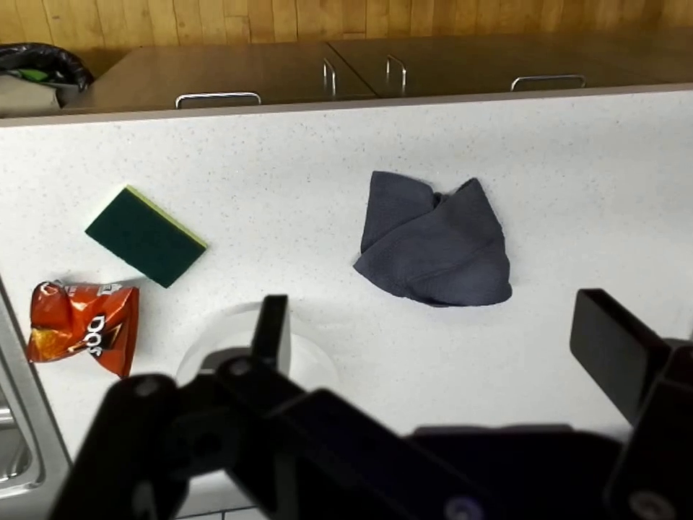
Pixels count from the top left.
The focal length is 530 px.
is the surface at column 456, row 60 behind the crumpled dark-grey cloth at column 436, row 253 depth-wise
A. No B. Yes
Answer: B.
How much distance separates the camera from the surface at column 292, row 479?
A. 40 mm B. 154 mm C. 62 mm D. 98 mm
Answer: D.
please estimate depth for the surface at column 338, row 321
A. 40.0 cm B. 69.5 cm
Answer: B.
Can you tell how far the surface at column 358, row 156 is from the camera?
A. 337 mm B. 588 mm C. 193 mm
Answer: B.
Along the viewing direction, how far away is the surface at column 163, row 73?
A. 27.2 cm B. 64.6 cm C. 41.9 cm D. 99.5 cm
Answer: D.
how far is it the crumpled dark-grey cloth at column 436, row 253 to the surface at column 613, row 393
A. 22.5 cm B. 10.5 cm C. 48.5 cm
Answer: C.
